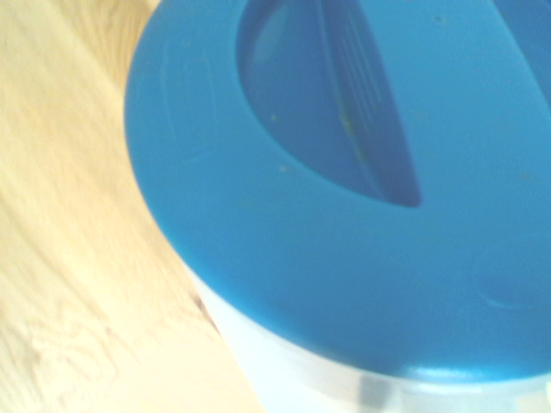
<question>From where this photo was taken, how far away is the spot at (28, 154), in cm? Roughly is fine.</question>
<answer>35</answer>
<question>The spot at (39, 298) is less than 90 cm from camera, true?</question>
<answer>Yep</answer>
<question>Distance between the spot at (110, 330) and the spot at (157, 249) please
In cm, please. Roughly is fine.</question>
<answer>7</answer>
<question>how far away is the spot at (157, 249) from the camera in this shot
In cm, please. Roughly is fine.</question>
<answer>39</answer>
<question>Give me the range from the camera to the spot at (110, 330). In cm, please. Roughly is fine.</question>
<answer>39</answer>
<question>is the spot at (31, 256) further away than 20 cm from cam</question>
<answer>Yep</answer>
